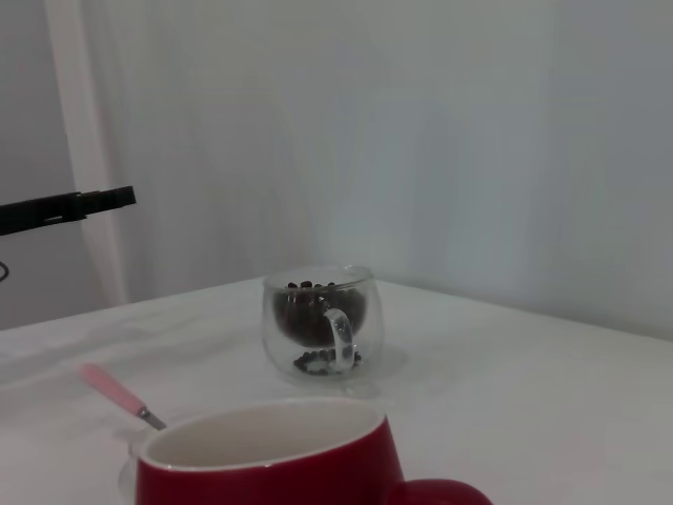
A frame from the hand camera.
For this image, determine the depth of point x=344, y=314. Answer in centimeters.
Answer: About 46.0 centimeters
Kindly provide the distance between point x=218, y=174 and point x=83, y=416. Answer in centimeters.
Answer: About 59.0 centimeters
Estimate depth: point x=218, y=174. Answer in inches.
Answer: About 39.8 inches
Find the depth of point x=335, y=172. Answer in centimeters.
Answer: About 80.2 centimeters
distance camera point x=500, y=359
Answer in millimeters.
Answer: About 512 millimeters
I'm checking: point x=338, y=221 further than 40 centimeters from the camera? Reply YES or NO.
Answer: YES
